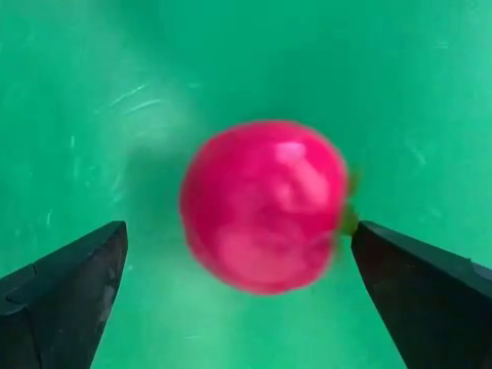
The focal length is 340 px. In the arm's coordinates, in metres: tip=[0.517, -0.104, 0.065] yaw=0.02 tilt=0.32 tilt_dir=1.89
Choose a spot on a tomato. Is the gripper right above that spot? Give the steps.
Tomato: at (264, 205)
Spot straight below the gripper: (250, 236)
Error right in the picture ≈ 0.004 m
Error up in the picture ≈ 0.011 m
Picture right, in the arm's axes = (cos(yaw), sin(yaw)) = (cos(0.02), sin(0.02)) = (1.000, 0.020)
Picture up, in the arm's axes = (-sin(yaw), cos(yaw)) = (-0.020, 1.000)
Move = error right * picture right + error up * picture up = 0.004 * (1.000, 0.020) + 0.011 * (-0.020, 1.000) = (0.004, 0.011) m
Goal = tip + move = (0.517, -0.104) + (0.004, 0.011) = (0.521, -0.093) m
Length of the move = sqrt(0.004^2 + 0.011^2) = 0.012 m
Lined up (within 0.02 m)? 0.012 < 0.02, so yes
